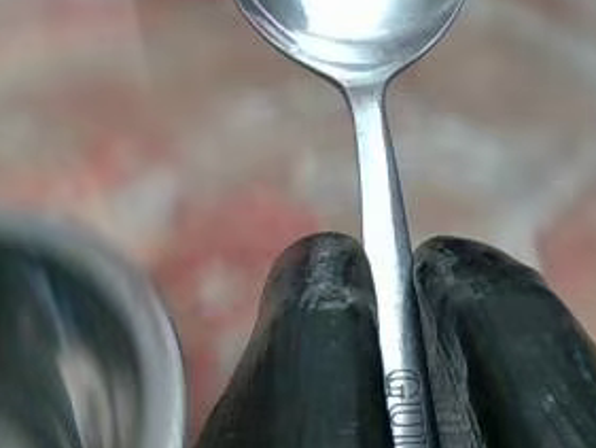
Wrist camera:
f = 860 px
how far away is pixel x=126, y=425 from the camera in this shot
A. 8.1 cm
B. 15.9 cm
B.
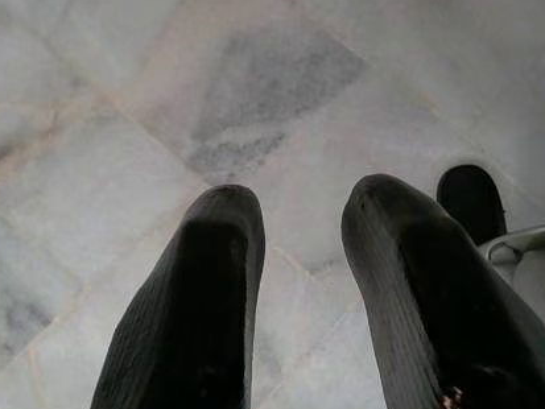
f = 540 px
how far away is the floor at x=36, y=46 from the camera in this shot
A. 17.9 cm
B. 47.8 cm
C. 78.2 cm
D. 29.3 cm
C.
